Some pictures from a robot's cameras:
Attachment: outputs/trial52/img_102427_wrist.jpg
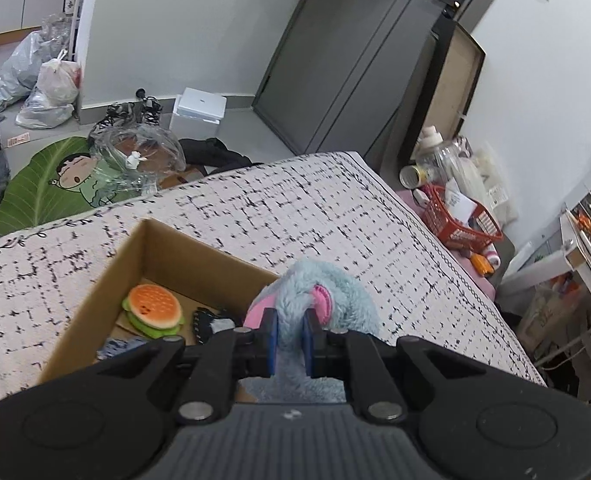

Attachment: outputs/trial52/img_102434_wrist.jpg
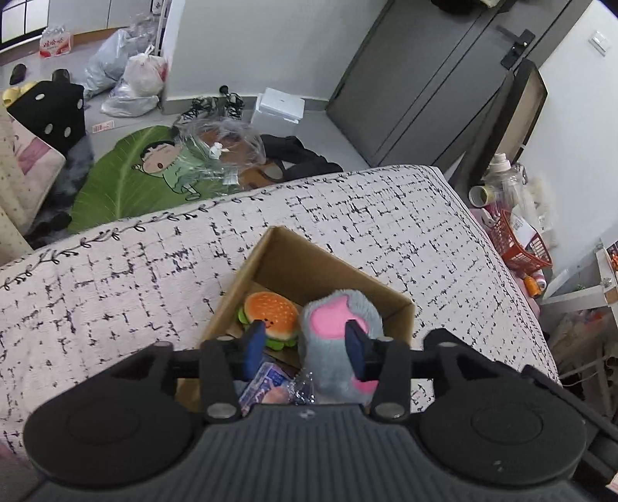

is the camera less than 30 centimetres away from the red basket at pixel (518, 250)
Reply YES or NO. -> NO.
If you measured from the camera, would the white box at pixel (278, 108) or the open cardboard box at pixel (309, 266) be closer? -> open cardboard box
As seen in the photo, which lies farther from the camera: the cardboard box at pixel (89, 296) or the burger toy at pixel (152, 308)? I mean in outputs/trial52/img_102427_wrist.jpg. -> burger toy
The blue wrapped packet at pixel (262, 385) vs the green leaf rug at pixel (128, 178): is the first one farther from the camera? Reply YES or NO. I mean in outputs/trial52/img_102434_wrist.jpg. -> NO.
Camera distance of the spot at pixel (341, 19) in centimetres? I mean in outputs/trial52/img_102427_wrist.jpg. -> 112.5
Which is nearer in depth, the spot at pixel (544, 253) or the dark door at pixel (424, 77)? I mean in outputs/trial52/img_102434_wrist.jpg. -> spot at pixel (544, 253)
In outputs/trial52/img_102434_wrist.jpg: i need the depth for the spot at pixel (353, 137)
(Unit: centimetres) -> 142.1
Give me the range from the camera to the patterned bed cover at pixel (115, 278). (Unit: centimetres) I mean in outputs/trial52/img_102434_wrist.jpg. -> 24.3
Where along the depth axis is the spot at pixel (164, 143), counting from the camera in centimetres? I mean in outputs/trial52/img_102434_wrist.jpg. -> 92.9
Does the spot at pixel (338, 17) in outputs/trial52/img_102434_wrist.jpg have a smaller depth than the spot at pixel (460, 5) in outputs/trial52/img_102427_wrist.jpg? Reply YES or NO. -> NO.
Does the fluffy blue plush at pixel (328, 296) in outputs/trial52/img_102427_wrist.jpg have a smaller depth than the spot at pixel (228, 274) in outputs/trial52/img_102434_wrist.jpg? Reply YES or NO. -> YES.
